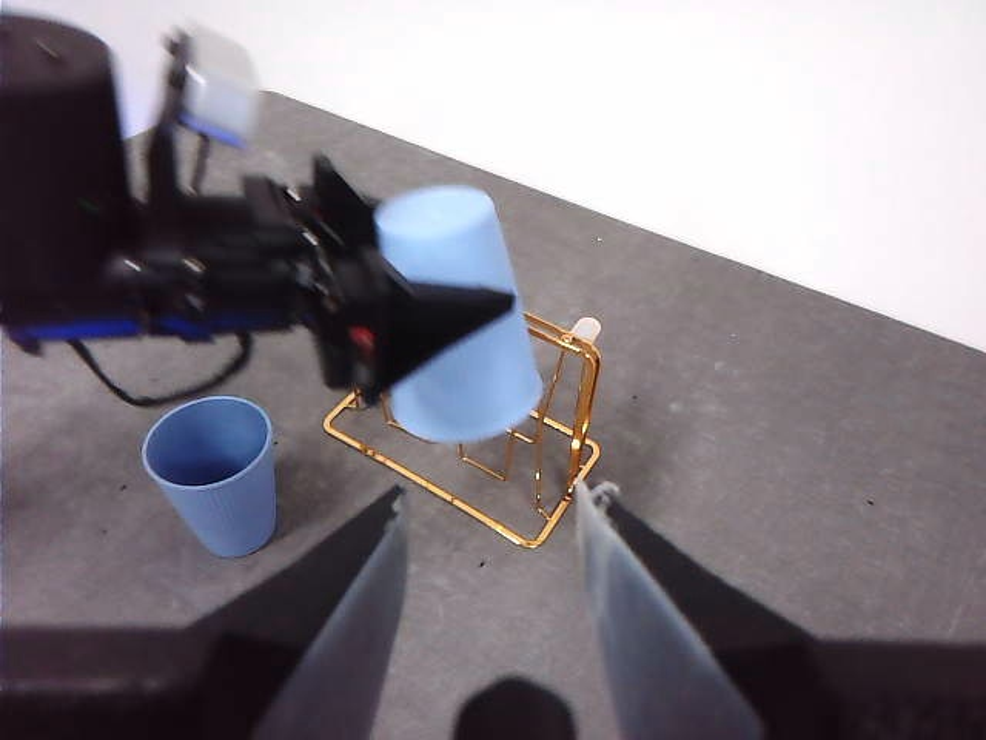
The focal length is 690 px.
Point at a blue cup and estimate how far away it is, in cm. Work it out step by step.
Location: (207, 454)
Edge pixels: (204, 398), (213, 552)
Size in the image = sqrt((213 - 204)**2 + (552 - 398)**2) = 154 px
Actual size ~ 11.6 cm
Depth = focal length * actual size / size in the image = 690 * 11.6 / 154 = 52.0 cm
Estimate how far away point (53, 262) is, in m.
0.259
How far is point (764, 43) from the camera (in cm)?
70.0
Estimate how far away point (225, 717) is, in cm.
5.8
